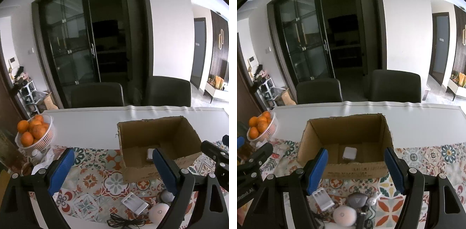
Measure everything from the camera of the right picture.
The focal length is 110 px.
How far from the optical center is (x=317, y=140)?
0.371 meters

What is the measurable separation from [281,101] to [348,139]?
5.702 feet

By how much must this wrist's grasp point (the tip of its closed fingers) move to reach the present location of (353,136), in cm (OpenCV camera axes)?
(0.0, 3.4, 25.0)

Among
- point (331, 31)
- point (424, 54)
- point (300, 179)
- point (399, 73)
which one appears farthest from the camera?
point (331, 31)

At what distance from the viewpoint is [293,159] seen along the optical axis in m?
0.390

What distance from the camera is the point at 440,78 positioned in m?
2.205

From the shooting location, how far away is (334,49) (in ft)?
8.537

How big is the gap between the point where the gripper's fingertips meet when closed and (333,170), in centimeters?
14.9

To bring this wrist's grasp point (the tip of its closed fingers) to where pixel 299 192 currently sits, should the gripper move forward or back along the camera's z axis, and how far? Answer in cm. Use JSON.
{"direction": "back", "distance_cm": 7.5}

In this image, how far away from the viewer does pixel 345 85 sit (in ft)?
7.606

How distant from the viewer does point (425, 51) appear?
0.943m

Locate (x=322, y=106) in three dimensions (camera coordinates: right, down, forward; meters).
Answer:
(-0.173, -0.047, 0.640)

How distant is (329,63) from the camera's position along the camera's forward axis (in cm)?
137.1

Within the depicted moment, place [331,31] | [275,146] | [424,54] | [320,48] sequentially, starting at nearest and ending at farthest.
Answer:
[275,146], [424,54], [320,48], [331,31]

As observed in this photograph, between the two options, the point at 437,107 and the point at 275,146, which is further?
the point at 437,107

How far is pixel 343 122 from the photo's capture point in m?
0.329

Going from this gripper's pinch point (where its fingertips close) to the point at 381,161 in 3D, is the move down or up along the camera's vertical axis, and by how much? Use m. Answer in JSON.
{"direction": "down", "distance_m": 0.052}

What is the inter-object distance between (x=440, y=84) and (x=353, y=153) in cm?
318.9

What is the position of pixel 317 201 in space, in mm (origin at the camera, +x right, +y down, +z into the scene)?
(-114, 272, 250)

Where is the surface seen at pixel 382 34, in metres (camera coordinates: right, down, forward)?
(0.327, -0.905, 0.935)

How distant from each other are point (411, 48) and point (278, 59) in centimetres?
187.8

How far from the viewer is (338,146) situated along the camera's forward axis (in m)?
0.406

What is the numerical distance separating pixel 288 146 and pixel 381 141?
0.422 metres

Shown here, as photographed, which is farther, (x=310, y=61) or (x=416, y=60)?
(x=310, y=61)

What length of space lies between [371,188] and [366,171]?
10.7cm

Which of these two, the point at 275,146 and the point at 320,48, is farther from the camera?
the point at 320,48

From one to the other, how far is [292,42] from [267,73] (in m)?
0.739
